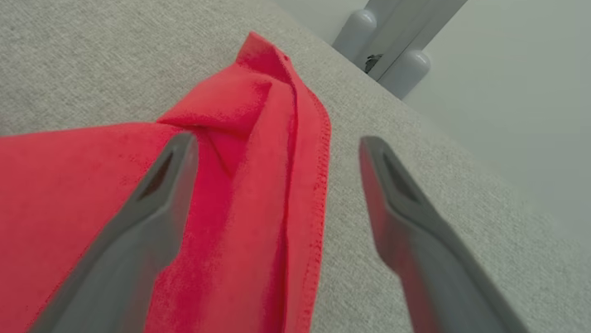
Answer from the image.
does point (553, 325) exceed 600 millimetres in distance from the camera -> No.
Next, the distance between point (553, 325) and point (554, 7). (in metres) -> roughly 0.343 metres
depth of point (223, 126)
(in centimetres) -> Around 17.3 centimetres.
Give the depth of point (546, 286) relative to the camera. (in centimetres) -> Looks like 24.7 centimetres.
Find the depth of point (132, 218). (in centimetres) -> Approximately 7.7 centimetres.
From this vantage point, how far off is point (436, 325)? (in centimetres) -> Somewhere near 7.0 centimetres.
